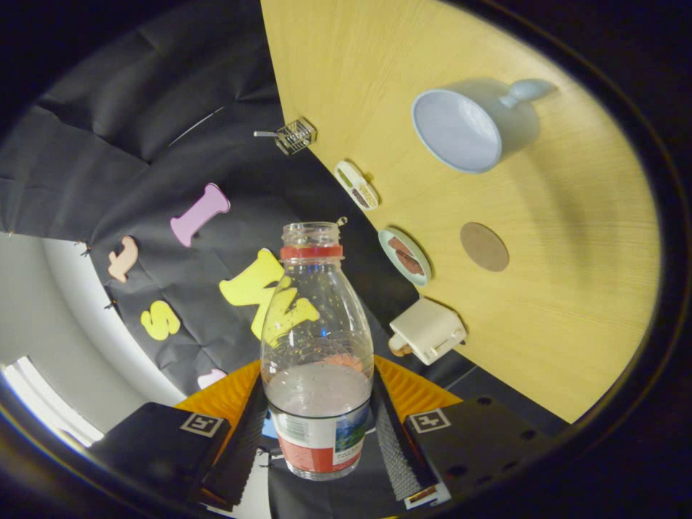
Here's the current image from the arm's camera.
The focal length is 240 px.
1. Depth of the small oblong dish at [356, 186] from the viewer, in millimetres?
I'd estimate 607 millimetres.
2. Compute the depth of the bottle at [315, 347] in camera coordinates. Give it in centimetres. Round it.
The depth is 9 centimetres.
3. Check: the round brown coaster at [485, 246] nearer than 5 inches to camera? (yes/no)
No
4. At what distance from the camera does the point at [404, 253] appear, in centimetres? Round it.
Somewhere near 61 centimetres.
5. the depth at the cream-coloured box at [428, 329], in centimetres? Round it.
The cream-coloured box at [428, 329] sits about 59 centimetres away.
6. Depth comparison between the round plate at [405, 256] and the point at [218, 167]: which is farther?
The point at [218, 167], I'd say.
